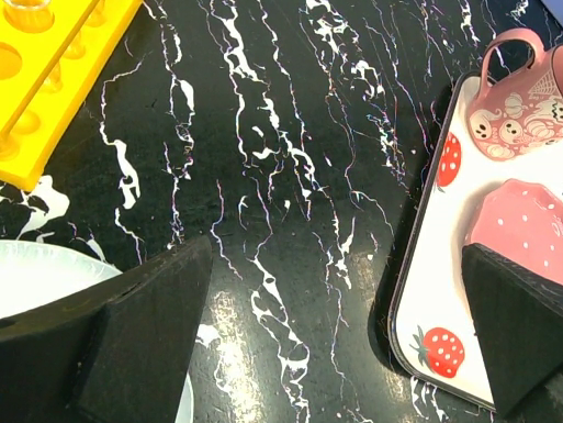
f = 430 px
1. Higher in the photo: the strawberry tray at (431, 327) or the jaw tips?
the jaw tips
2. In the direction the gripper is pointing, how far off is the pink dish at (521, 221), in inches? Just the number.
8.2
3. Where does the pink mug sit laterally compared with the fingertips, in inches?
right 7.6
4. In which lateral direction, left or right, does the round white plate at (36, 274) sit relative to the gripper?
left
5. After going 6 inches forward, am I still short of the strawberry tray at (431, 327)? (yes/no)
no
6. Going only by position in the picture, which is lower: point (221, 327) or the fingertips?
point (221, 327)
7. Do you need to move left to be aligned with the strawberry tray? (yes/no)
no
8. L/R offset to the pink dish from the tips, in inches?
right 7.9
